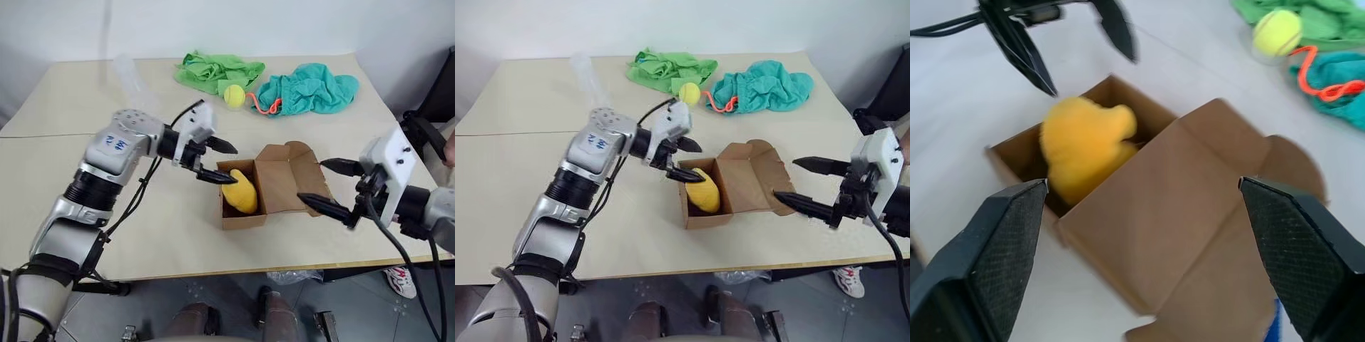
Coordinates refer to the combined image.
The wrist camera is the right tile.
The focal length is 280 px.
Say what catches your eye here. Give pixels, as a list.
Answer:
- blue cutter [1274,324]

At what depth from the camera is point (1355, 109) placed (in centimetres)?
34.5

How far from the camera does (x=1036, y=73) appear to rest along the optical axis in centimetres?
21.7

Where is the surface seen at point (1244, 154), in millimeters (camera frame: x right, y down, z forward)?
(101, -14, 252)

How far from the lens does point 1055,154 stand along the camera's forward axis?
9.37 inches

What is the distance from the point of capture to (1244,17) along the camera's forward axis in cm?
49.8

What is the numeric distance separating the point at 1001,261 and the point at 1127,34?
0.740ft

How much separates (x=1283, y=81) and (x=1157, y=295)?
14.41 inches

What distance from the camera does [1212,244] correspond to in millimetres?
214

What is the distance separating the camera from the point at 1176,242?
0.679 ft

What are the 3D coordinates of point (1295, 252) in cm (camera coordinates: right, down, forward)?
(4.1, 2.1, 7.0)

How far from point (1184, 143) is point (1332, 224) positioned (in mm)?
191

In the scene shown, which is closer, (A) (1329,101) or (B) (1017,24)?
(B) (1017,24)

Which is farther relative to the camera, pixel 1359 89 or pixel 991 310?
pixel 1359 89

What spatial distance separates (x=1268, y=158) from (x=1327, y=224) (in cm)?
19.8

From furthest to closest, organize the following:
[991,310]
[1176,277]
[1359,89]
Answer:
[1359,89] → [1176,277] → [991,310]

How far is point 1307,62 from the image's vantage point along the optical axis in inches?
15.25

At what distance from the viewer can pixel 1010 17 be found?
0.666ft
